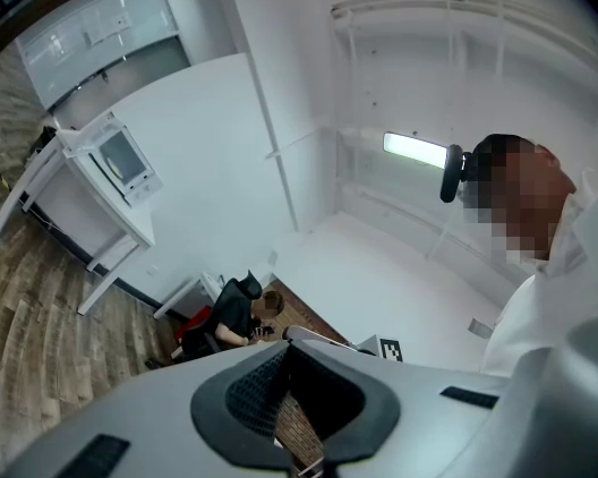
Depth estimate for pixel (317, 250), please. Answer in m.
approximately 2.73 m

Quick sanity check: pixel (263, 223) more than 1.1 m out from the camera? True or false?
true

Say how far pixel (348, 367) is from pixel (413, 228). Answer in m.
approximately 2.81 m

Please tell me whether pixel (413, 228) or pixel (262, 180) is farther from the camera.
pixel (413, 228)

